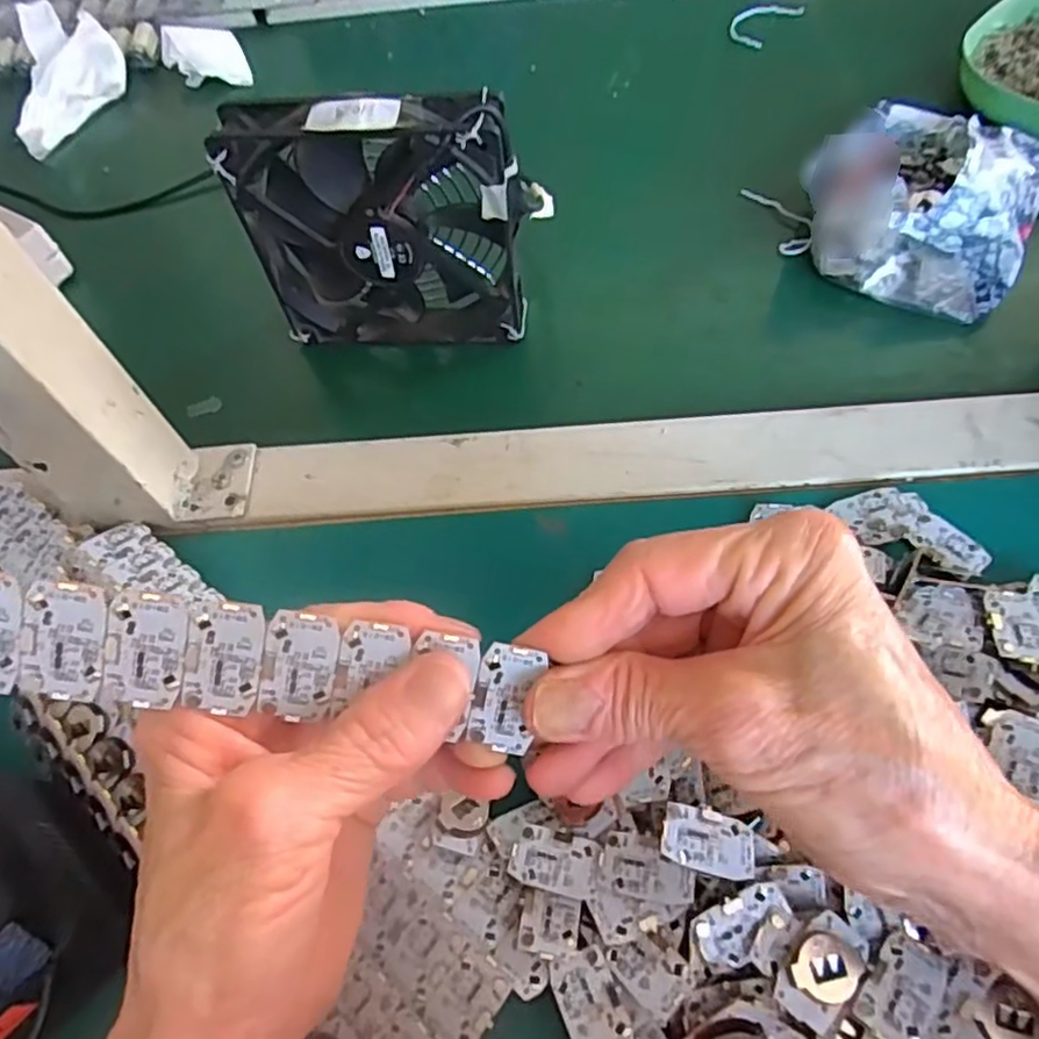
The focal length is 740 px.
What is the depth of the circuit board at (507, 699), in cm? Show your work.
Edges: (519, 646), (496, 752)
Physical span ~ 2.8 cm
Apparent span = sqrt((519 - 496)**2 + (752 - 646)**2) = 108 px
Depth = focal length * physical span / apparent span = 740 * 2.8 / 108 = 19.2 cm
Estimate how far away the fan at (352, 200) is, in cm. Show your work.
Edges: (224, 188), (542, 188)
Physical span ~ 14.6 cm
Apparent span = 542 - 224 = 318 px
Depth = focal length * physical span / apparent span = 740 * 14.6 / 318 = 34.0 cm
